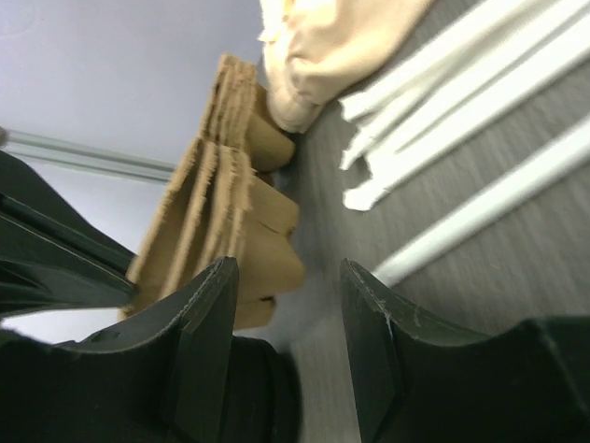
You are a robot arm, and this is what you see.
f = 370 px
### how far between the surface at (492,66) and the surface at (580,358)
The actual distance between the surface at (492,66) and the surface at (580,358) is close to 4.9 inches.

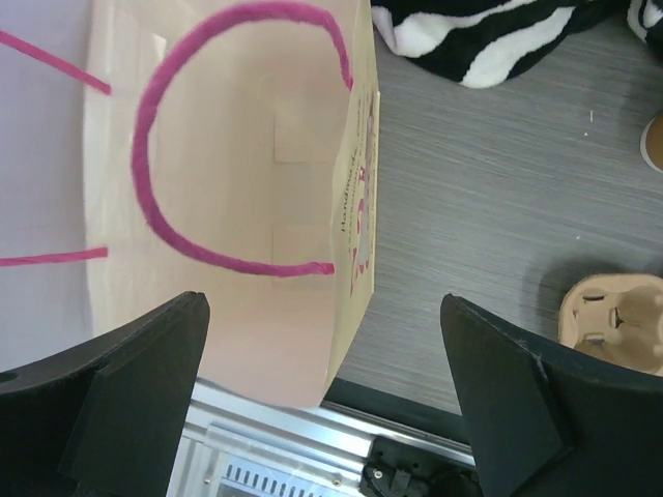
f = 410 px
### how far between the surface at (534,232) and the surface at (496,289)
The actual distance between the surface at (534,232) and the surface at (496,289) is close to 2.7 inches.

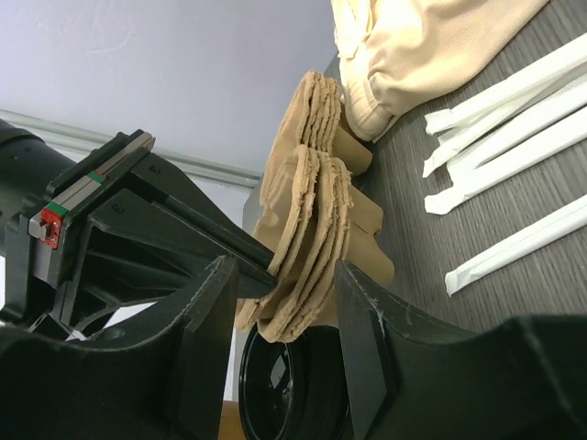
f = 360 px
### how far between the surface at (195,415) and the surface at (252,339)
The actual distance between the surface at (195,415) and the surface at (252,339) is close to 8.1 inches.

